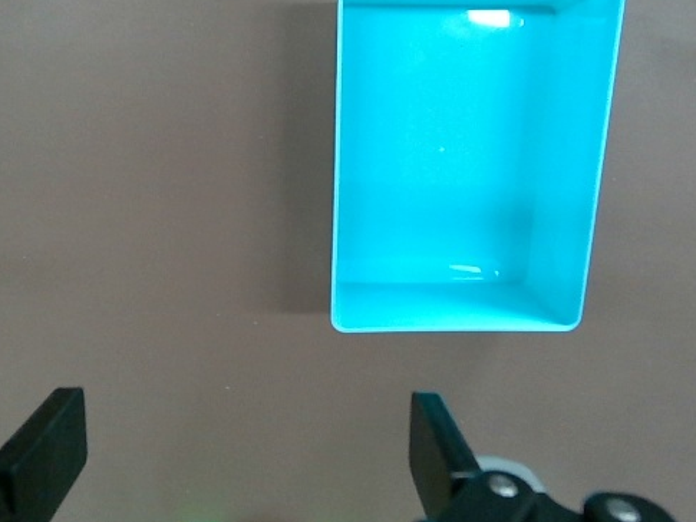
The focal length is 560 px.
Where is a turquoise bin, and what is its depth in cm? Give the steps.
Position in the image: (475, 81)
Opposite edges: (336, 151), (601, 157)
Span in pixels = √((601 - 336)² + (157 - 151)²) = 265 px
True span ≈ 25.1 cm
Depth = focal length × true span / span in pixels = 560 × 25.1 / 265 = 53.0 cm
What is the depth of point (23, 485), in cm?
11.6
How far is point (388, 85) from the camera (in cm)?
57.7
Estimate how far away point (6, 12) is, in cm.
55.9
